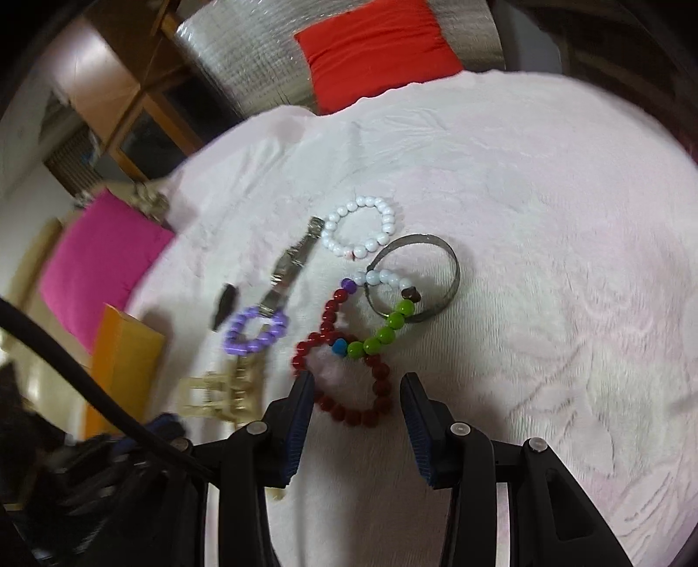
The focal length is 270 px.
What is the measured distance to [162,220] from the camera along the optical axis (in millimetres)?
570

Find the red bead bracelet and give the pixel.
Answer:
(349, 384)

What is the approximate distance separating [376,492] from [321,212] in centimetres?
22.8

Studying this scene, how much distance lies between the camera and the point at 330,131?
15.50 inches

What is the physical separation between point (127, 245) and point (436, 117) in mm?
672

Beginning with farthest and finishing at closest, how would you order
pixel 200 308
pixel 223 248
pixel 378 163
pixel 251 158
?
pixel 251 158
pixel 223 248
pixel 200 308
pixel 378 163

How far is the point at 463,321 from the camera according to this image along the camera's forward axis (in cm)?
13.8

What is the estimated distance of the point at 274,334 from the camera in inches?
7.41

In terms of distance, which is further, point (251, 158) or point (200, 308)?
point (251, 158)

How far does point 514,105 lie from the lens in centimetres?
23.0

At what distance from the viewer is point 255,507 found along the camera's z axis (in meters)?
0.046

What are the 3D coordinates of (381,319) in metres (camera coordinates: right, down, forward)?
(0.017, 0.007, 0.161)

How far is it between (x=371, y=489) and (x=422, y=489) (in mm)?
27

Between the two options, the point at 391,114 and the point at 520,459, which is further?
the point at 391,114

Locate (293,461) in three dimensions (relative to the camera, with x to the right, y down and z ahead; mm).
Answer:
(-19, 50, 75)

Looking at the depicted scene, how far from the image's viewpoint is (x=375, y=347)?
140 mm

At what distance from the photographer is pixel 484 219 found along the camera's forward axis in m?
0.164

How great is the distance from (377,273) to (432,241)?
1.70 inches
